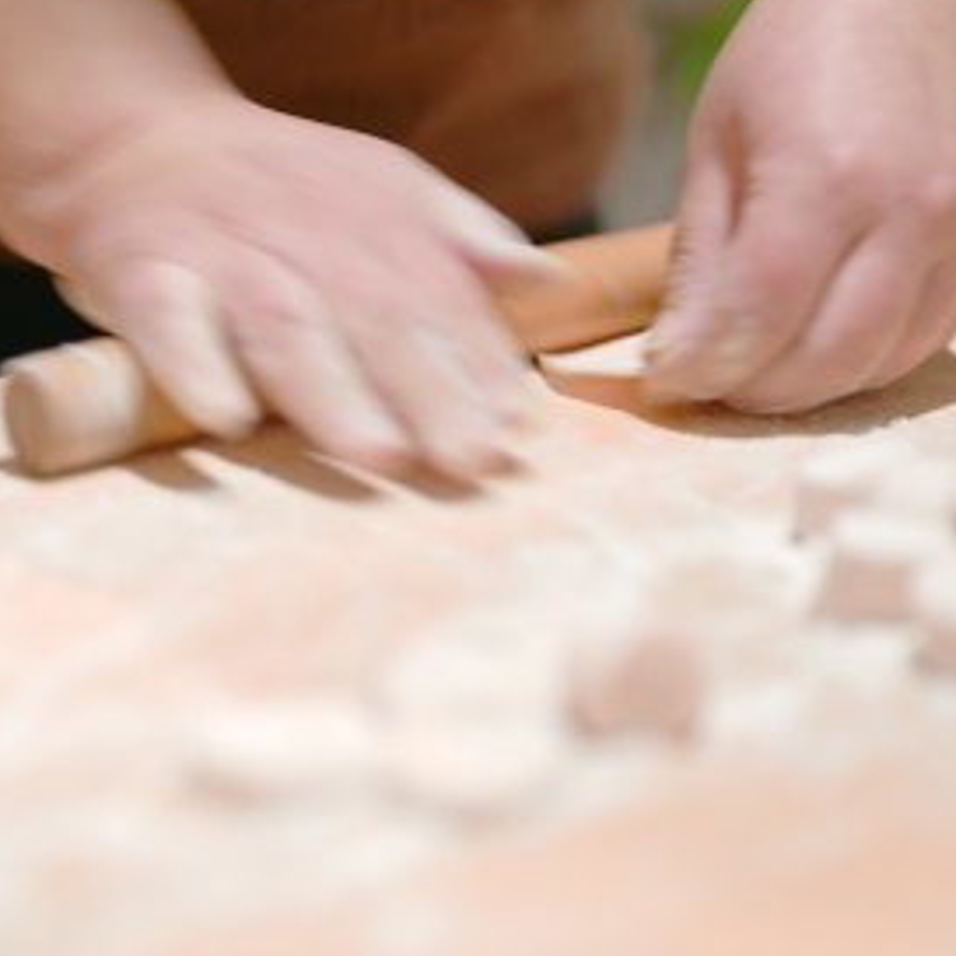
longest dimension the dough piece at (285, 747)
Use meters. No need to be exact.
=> 0.05
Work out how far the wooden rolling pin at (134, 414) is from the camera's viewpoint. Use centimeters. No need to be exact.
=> 130
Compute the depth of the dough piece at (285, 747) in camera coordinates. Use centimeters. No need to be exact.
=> 108
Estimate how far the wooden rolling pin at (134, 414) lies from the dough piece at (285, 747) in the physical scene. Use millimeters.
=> 244
